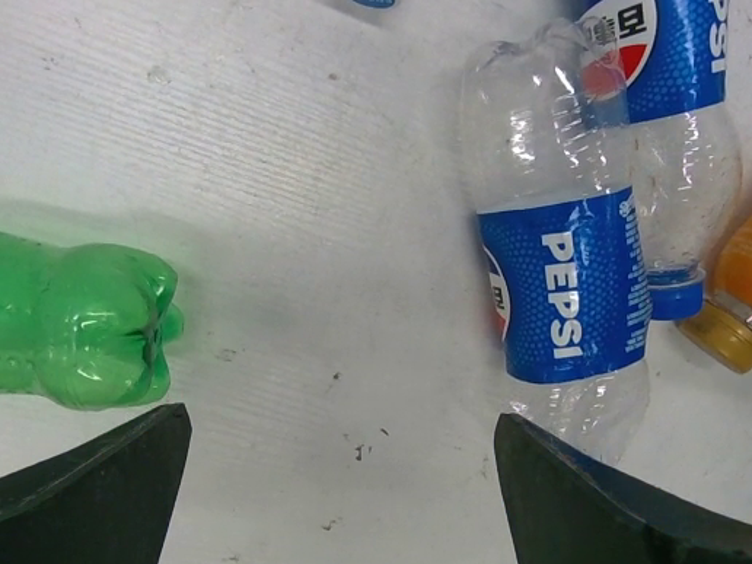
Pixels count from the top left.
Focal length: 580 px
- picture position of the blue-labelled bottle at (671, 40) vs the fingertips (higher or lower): higher
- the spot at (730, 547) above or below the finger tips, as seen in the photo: below
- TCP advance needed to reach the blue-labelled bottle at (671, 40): 14.8 cm
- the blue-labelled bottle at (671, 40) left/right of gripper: right
